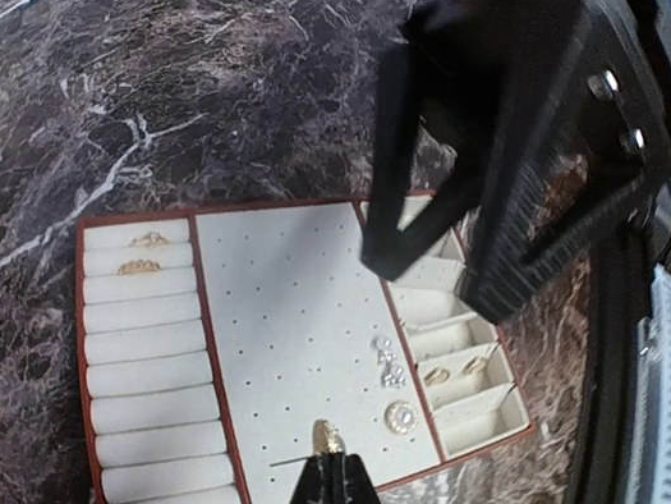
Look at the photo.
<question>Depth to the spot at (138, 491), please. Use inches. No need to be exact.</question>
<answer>6 inches</answer>
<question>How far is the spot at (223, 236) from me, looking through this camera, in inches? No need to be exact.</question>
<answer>8 inches</answer>
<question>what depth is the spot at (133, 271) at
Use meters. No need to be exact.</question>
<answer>0.19 meters</answer>
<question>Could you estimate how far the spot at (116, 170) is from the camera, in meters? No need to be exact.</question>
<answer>0.24 meters</answer>
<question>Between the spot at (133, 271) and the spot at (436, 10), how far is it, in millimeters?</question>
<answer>172 millimeters</answer>
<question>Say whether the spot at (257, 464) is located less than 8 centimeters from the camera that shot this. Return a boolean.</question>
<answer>false</answer>
